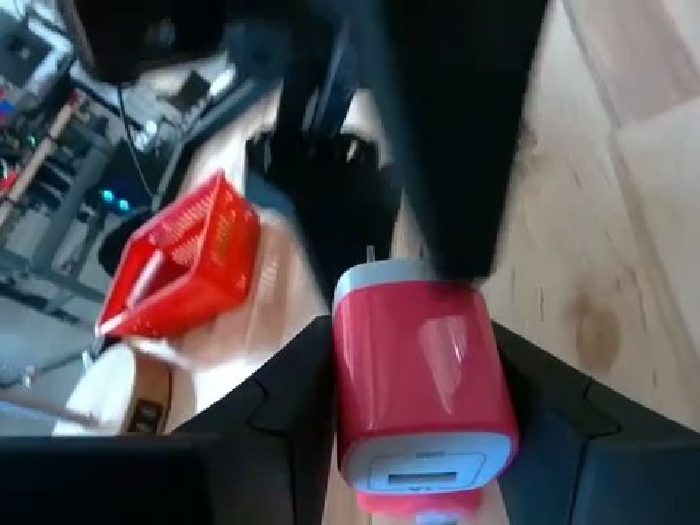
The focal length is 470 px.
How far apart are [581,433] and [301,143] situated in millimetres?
141

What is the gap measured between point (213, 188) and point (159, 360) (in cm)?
15.8

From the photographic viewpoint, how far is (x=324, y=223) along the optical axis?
0.532 ft

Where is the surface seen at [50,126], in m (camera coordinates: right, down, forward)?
(-2.032, -0.925, 3.230)

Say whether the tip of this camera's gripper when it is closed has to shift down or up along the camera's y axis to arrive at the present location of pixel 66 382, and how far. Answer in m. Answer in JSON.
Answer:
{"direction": "down", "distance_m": 0.804}

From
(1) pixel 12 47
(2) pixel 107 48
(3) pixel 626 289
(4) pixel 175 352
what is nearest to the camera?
(2) pixel 107 48

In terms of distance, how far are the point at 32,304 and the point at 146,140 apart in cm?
150.3

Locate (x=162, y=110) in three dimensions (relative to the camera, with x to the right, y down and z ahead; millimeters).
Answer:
(-1552, -1264, 3947)

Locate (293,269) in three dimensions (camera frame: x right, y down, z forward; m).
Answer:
(-0.042, 0.005, 0.357)

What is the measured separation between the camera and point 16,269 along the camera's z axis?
123.57 inches

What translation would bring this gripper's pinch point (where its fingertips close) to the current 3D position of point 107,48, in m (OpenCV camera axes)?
(-0.079, -0.079, 0.022)

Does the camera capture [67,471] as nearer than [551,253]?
Yes

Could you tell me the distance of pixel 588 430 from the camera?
0.06 metres

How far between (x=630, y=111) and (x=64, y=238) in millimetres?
3706

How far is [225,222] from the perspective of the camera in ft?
1.26

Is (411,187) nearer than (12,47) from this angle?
Yes

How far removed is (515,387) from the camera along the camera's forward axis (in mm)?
78

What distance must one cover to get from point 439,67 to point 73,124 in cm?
383.5

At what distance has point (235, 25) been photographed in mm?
141

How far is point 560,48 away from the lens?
0.28 meters

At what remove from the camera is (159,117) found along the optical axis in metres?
3.94

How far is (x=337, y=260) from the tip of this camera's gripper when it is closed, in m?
0.05

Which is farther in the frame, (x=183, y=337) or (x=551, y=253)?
(x=183, y=337)

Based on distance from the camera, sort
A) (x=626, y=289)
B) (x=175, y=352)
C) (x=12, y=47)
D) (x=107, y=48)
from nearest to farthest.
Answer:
(x=107, y=48)
(x=626, y=289)
(x=175, y=352)
(x=12, y=47)

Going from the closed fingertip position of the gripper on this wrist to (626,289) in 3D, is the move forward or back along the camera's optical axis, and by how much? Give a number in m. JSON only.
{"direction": "forward", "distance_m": 0.076}

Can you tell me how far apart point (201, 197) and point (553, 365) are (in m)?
0.39

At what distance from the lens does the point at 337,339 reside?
85 millimetres
